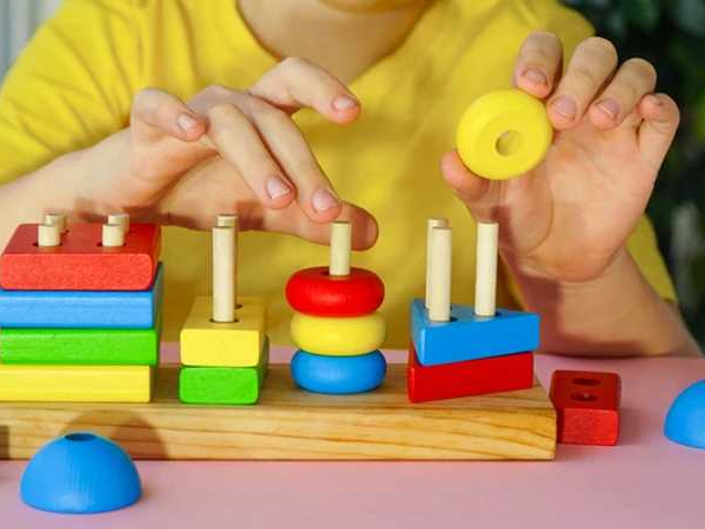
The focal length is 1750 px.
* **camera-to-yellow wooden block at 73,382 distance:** 67.8 cm
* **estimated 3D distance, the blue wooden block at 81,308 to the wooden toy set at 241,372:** 6.7 cm
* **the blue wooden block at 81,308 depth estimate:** 67.7 cm
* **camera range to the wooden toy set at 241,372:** 67.6 cm
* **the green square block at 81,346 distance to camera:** 67.9 cm
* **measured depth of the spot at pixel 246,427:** 66.8 cm
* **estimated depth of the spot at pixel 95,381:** 67.9 cm
